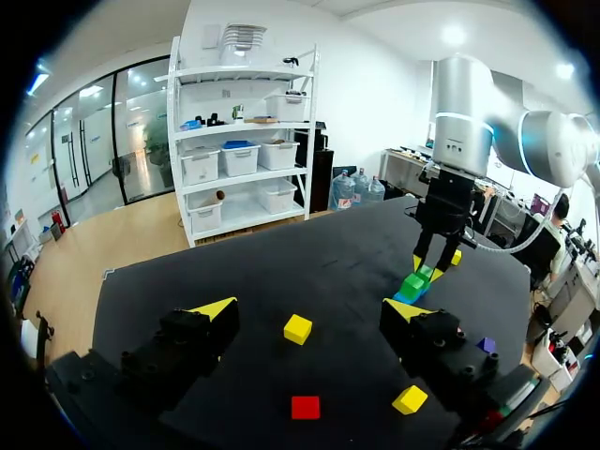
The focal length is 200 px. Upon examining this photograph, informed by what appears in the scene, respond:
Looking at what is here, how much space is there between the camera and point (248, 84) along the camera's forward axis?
1394 millimetres

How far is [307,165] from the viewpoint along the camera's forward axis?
1681 millimetres

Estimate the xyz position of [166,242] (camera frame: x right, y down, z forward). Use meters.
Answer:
(-1.355, 0.126, 1.520)

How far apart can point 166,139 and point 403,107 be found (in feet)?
12.040

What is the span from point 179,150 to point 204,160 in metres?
0.442

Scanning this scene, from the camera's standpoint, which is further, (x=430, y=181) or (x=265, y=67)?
(x=265, y=67)

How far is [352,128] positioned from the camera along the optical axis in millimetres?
2275

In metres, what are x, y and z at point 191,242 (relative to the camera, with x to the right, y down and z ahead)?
(-0.961, 0.108, 1.414)

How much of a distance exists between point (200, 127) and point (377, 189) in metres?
1.770

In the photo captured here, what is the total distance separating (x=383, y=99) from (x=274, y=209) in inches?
87.60

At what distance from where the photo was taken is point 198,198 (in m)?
1.471

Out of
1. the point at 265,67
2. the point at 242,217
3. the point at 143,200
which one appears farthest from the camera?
the point at 143,200

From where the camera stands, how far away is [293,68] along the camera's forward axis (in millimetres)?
1244

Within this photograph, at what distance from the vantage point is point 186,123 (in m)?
1.053

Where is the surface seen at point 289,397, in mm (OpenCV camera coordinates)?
(-25, 211, 179)

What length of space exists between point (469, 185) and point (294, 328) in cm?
31.8

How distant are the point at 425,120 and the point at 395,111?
65.2 cm

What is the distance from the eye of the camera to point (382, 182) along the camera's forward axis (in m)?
2.315

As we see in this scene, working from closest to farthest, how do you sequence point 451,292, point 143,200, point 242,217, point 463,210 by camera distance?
point 463,210 < point 451,292 < point 242,217 < point 143,200

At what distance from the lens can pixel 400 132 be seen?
266.2 centimetres

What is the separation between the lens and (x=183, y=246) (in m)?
1.513

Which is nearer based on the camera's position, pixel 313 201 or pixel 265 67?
pixel 265 67

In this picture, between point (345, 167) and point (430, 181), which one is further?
point (345, 167)
